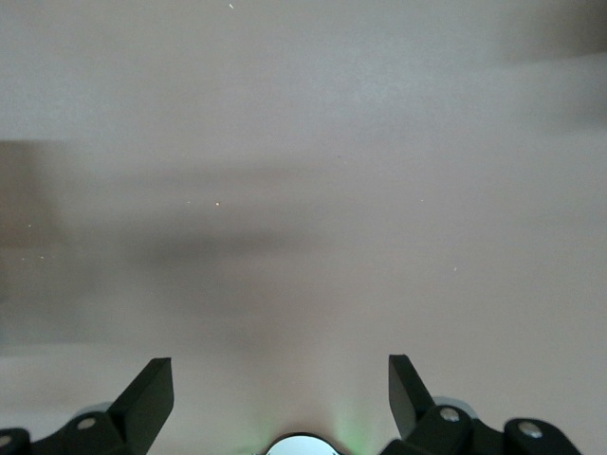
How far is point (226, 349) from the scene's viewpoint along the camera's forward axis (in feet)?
2.120

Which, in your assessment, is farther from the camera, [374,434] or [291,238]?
[374,434]

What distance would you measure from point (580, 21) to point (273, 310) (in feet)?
1.978

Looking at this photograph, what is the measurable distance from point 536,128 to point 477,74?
11.8cm

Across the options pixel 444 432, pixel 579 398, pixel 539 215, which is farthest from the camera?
pixel 579 398

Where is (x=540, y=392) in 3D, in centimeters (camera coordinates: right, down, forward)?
(41.9, 29.4, 65.1)

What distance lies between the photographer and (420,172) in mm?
547

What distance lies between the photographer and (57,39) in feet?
1.669

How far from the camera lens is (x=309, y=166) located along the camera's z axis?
54.9cm

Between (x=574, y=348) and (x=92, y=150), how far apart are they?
2.791 feet

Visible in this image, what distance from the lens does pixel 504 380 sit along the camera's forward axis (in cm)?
64.6

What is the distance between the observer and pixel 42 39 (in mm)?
509

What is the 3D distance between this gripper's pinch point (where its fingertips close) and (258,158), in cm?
42.3

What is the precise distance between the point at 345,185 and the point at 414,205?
0.363 feet

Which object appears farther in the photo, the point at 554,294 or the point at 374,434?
the point at 374,434

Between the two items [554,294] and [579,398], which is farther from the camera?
[579,398]

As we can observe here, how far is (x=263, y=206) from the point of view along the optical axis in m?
0.569

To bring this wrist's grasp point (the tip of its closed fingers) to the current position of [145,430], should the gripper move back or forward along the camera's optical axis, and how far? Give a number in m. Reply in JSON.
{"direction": "back", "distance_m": 0.039}

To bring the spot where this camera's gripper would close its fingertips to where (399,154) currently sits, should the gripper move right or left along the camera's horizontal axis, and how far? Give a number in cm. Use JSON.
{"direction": "right", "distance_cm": 14.9}

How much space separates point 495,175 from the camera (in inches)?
21.40

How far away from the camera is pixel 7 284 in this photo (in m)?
0.623

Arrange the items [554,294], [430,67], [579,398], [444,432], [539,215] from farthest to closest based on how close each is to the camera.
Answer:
[579,398] > [554,294] > [539,215] > [430,67] > [444,432]

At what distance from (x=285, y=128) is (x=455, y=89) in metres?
0.245

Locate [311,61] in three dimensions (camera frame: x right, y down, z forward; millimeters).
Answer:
(8, -233, 507)

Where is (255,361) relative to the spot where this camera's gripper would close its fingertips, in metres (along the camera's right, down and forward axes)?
(-0.079, 0.177, 0.488)

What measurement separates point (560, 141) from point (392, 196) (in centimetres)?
25.1

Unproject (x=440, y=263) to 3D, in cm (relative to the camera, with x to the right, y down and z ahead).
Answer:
(21.6, 5.6, 58.7)
